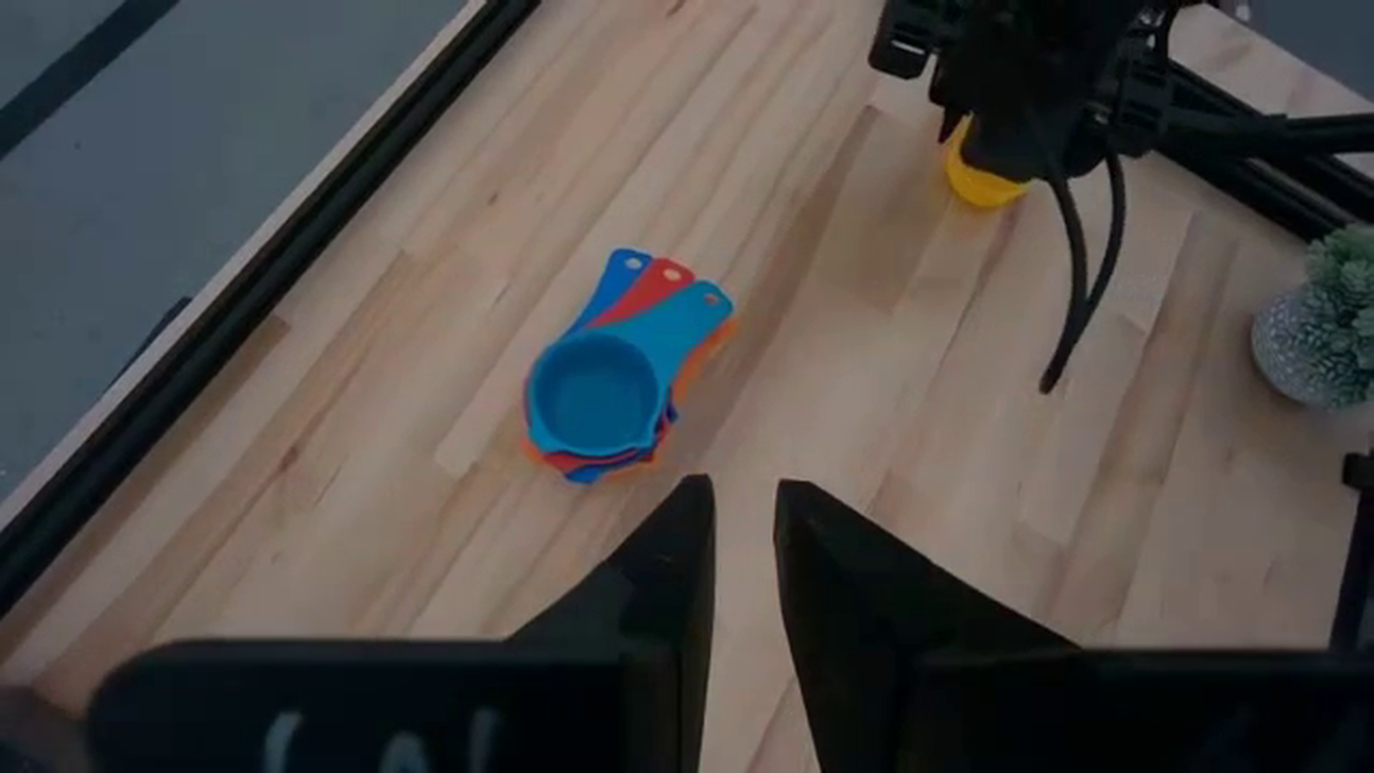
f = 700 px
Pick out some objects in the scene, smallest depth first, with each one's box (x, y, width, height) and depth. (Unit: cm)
- blue measuring cup: [526, 281, 206, 176]; 39.2 cm
- potted green plant: [1252, 225, 122, 183]; 47.5 cm

